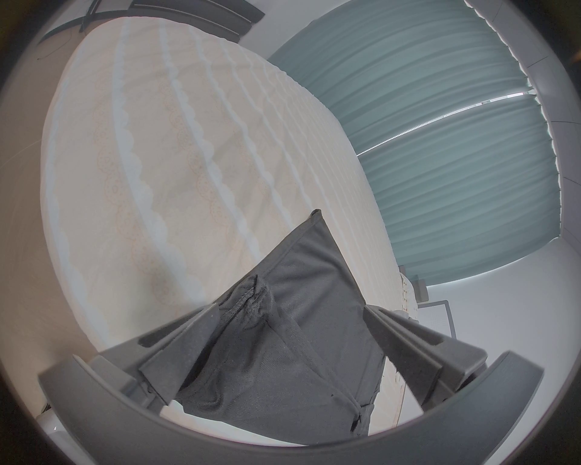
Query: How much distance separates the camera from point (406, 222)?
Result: about 1.376 m
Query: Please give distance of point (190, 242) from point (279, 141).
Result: about 0.236 m
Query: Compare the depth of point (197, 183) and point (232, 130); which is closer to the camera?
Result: point (197, 183)
